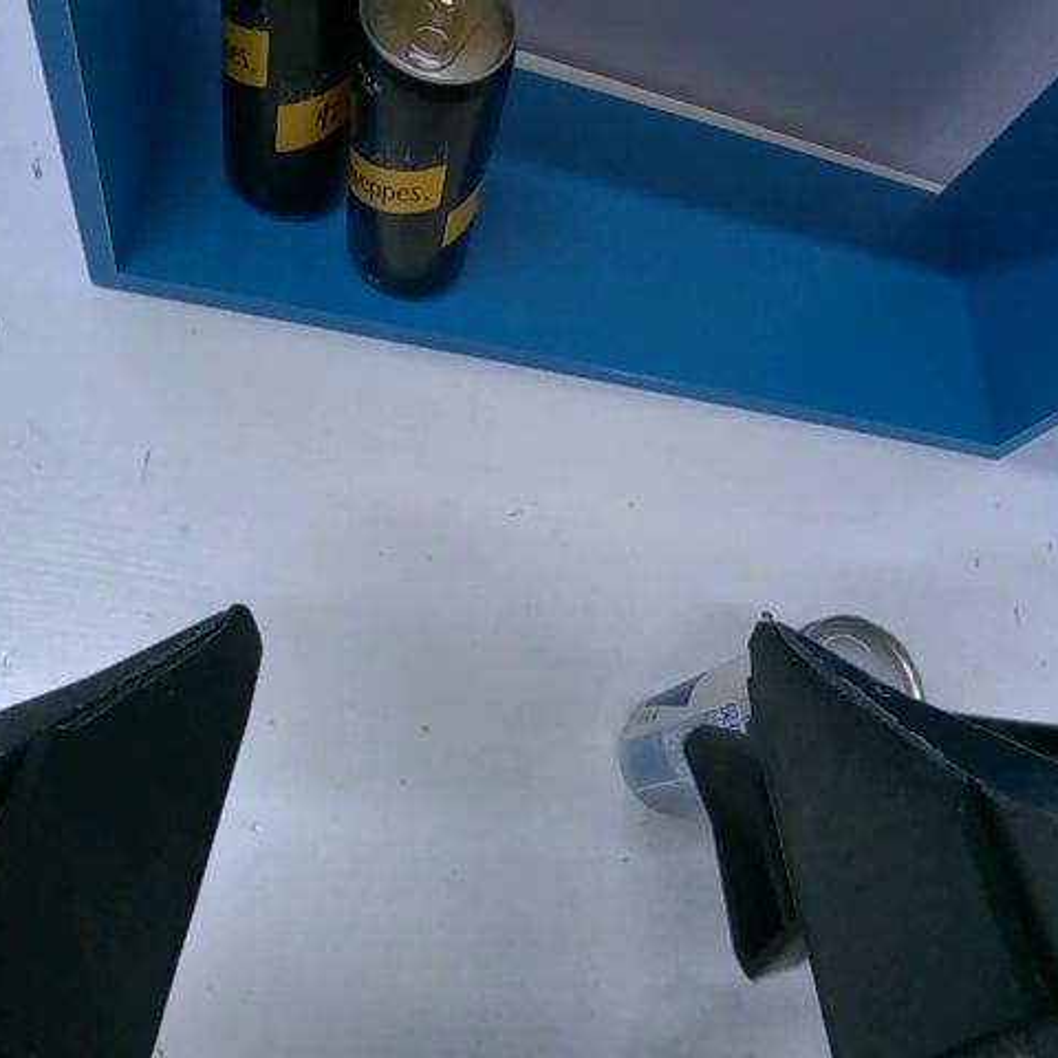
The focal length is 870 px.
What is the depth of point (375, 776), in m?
0.34
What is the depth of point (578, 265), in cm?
46.6
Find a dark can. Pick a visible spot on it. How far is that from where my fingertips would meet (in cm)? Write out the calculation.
Where the fingertips would meet: pixel (500, 637), depth ≈ 14.9 cm
Dark can: pixel (437, 56), depth ≈ 28.3 cm
Ahead = object depth - fingertip depth = 28.3 - 14.9 = 13.4 cm
Right of the fingertips ≈ -2.6 cm
Down from the fingertips ≈ -17.6 cm
Straight-line distance = sqrt(ahead^2 + right^2 + down^2) = sqrt(13.4^2 + (-2.6)^2 + (-17.6)^2) = 22.3 cm
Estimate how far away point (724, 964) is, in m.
0.36
